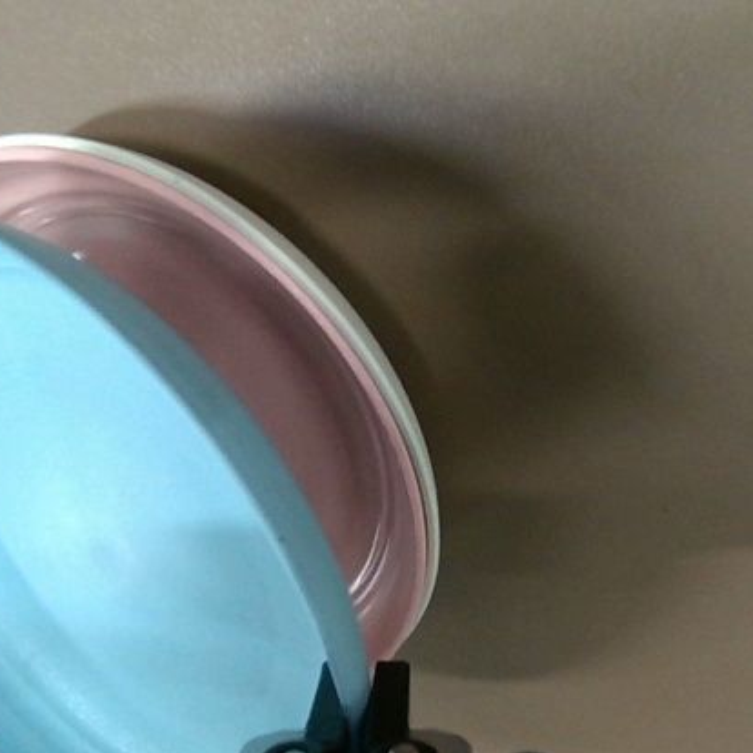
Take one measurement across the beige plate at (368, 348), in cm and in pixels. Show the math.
Physical span ≈ 14.1 cm
Edge pixels: (12, 137), (438, 558)
Apparent span = sqrt((438 - 12)^2 + (558 - 137)^2) = 599 px
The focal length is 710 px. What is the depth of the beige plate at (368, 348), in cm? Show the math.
Depth = focal length * physical span / apparent span = 710 * 14.1 / 599 = 16.7 cm
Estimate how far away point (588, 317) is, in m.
0.163
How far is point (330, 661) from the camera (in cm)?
13.6
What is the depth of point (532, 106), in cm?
14.5
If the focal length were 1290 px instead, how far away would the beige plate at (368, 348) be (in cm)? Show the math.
Depth = focal length * physical span / apparent span = 1290 * 14.1 / 599 = 30.4 cm
